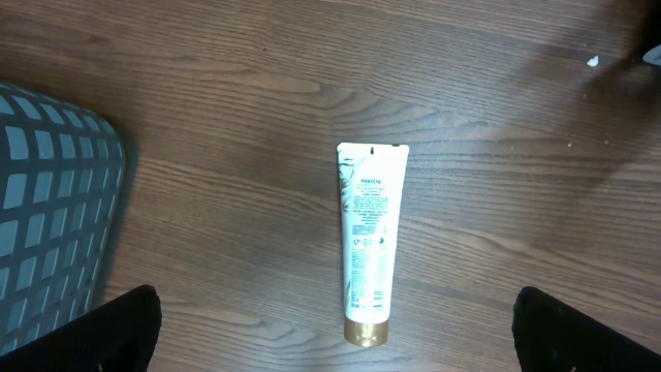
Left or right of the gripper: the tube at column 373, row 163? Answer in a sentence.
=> In the photo, the tube at column 373, row 163 is found to the right of the gripper.
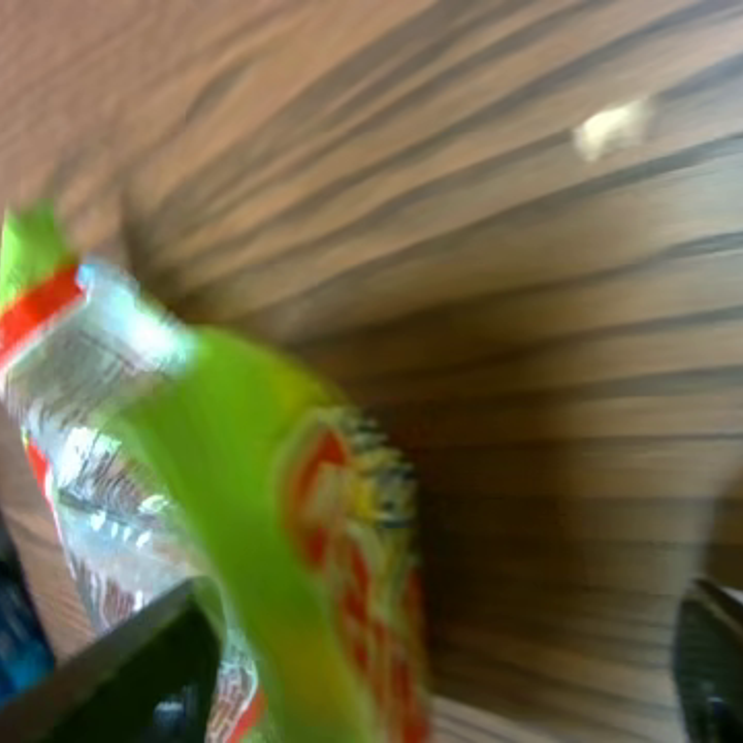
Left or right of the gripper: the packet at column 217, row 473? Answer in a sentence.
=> In the photo, the packet at column 217, row 473 is found to the left of the gripper.
